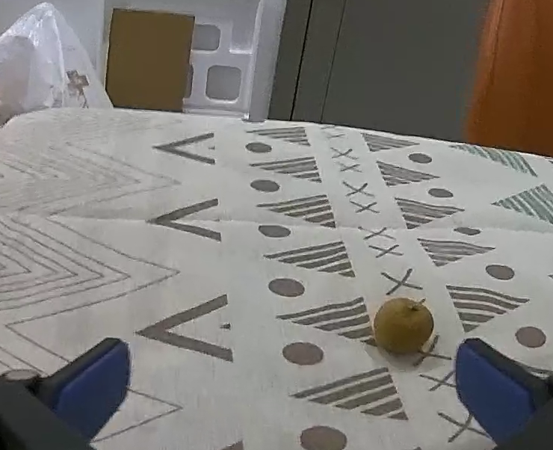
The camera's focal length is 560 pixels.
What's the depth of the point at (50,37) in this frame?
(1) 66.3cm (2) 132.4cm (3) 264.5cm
(2) 132.4cm
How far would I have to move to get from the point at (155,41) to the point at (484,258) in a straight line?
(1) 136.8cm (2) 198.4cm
(1) 136.8cm
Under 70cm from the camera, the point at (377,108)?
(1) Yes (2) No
(2) No
